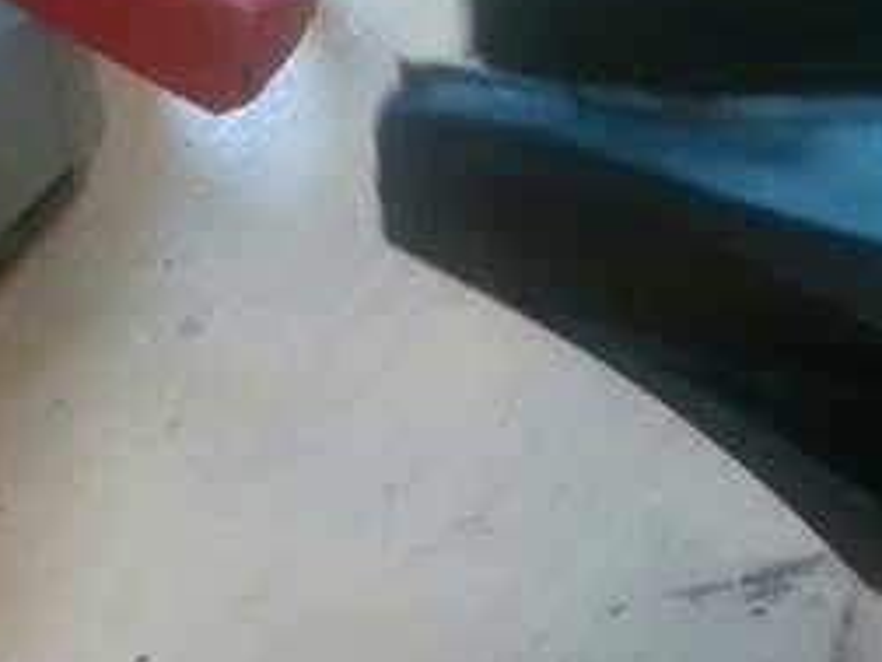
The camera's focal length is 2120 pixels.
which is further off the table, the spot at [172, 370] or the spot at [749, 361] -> The spot at [749, 361].
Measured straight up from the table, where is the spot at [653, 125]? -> 163 mm.
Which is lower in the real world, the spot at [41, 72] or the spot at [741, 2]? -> The spot at [41, 72].
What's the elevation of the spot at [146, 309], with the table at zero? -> 0 mm.
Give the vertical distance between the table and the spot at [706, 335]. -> 149 mm.
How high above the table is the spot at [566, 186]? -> 155 mm.
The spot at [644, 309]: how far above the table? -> 148 mm.
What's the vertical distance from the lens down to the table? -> 293 mm.
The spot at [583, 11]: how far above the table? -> 157 mm.
